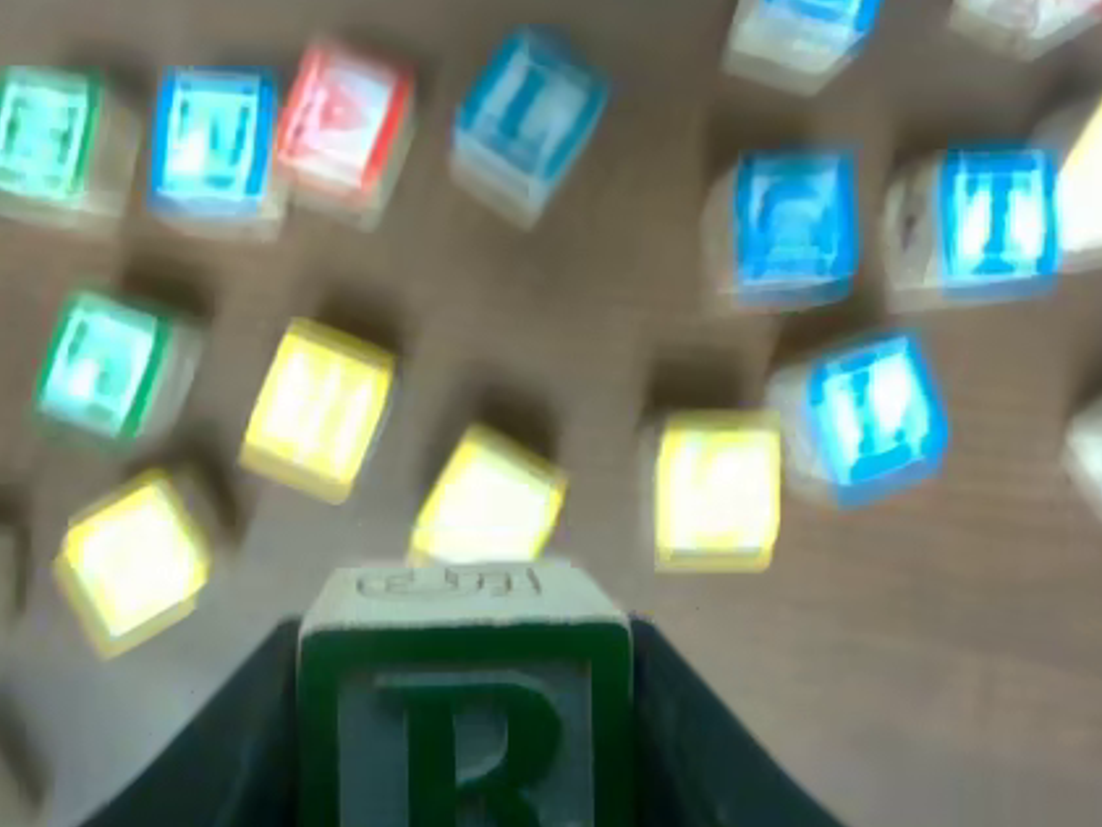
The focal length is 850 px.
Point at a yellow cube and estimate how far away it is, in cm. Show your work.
Pixel: (320, 409)
Endpoints: (262, 387), (376, 433)
Span in the image = √((376 - 262)² + (433 - 387)²) = 123 px
True span ≈ 3.2 cm
Depth = focal length × true span / span in the image = 850 × 3.2 / 123 = 22.1 cm
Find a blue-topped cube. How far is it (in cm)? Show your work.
Pixel: (872, 399)
Endpoints: (812, 441), (938, 395)
Span in the image = √((938 - 812)² + (441 - 395)²) = 134 px
True span ≈ 3.4 cm
Depth = focal length × true span / span in the image = 850 × 3.4 / 134 = 21.6 cm
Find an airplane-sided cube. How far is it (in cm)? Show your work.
Pixel: (464, 658)
Endpoints: (297, 700), (629, 700)
Span in the image = 629 - 297 = 332 px
True span ≈ 3.0 cm
Depth = focal length × true span / span in the image = 850 × 3.0 / 332 = 7.7 cm
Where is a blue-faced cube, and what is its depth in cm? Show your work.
Pixel: (215, 194)
Endpoints: (153, 151), (270, 151)
Span in the image = 270 - 153 = 117 px
True span ≈ 3.1 cm
Depth = focal length × true span / span in the image = 850 × 3.1 / 117 = 22.5 cm
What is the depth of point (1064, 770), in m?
0.242
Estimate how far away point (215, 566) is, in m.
0.240
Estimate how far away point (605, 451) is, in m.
0.247
